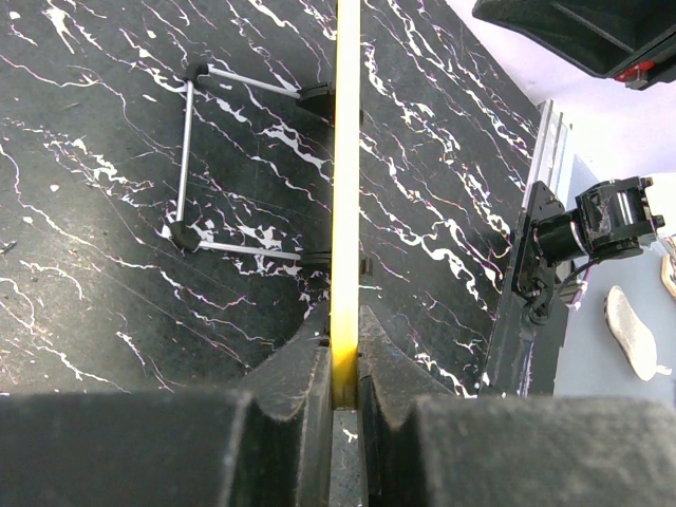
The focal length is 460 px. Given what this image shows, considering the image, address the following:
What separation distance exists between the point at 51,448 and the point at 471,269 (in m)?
0.517

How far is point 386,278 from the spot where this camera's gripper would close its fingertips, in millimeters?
294

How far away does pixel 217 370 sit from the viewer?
32.2 cm

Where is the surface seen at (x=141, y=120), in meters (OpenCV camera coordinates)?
(-0.144, -0.097, 0.338)

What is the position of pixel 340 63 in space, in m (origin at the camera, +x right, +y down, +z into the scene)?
(0.001, -0.052, 0.124)

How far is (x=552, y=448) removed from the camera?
0.030m

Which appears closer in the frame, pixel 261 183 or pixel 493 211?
pixel 261 183

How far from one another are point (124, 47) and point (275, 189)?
0.506 ft

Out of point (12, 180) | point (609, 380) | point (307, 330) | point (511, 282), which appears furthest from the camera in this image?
point (609, 380)

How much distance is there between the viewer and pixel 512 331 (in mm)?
530

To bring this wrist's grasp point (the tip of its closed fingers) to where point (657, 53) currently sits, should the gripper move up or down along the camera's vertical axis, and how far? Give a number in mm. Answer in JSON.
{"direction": "up", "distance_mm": 115}

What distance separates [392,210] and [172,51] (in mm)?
244

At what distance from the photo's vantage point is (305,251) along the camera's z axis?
39.1 cm

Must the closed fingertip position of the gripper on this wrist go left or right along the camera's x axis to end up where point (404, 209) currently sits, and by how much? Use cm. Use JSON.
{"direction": "right", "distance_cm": 6.8}

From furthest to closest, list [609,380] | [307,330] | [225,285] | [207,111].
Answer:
1. [609,380]
2. [207,111]
3. [225,285]
4. [307,330]

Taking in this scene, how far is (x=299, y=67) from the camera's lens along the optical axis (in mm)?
446

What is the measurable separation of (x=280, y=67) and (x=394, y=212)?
7.05 inches

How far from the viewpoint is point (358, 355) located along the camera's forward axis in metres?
0.101

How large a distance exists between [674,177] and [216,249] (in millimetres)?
475

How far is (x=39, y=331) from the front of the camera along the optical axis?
26.9 centimetres

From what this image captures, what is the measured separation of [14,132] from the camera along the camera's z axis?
0.949 ft

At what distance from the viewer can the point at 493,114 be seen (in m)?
0.640

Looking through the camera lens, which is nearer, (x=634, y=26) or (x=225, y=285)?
(x=634, y=26)

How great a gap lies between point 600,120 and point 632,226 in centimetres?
34.6

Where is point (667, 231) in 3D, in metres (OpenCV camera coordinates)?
(0.355, -0.023, 0.477)

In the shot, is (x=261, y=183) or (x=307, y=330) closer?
(x=307, y=330)

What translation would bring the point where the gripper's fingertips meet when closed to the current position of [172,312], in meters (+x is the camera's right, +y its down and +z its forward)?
(-0.115, 0.021, 0.166)
